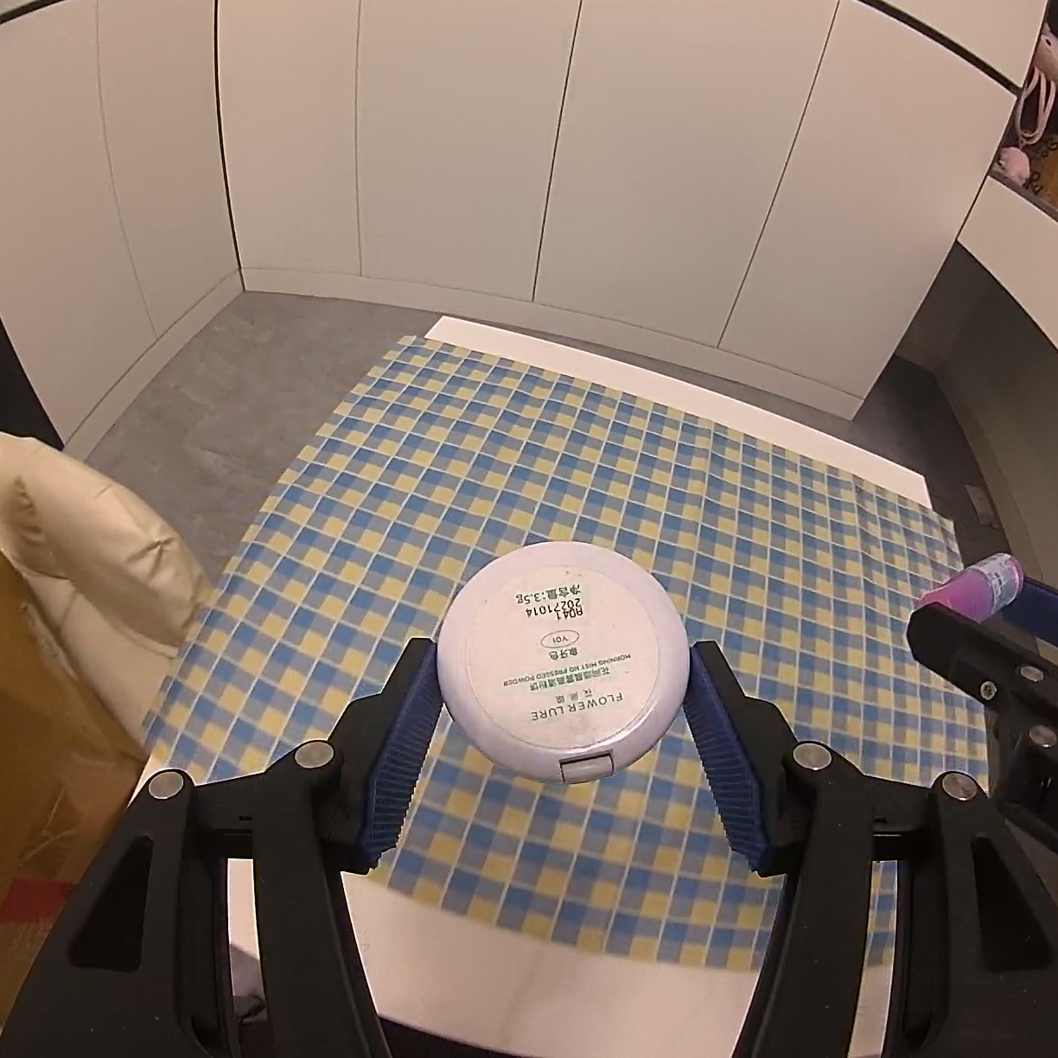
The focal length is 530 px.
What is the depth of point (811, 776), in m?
0.067
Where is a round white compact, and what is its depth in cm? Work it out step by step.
Pixel: (564, 646)
Endpoints: (449, 608), (676, 712)
Size in pixels = √((676 - 449)² + (712 - 608)²) = 250 px
Physical size ≈ 5.6 cm
Distance from the camera = focal length · physical size / size in pixels = 530 · 5.6 / 250 = 11.9 cm
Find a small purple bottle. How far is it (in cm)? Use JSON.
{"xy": [987, 583], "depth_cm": 13.2}
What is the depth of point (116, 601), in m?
0.274
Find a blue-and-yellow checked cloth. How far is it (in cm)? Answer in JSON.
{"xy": [455, 459], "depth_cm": 39.6}
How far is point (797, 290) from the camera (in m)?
1.063
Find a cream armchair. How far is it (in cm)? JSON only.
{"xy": [118, 583], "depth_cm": 25.9}
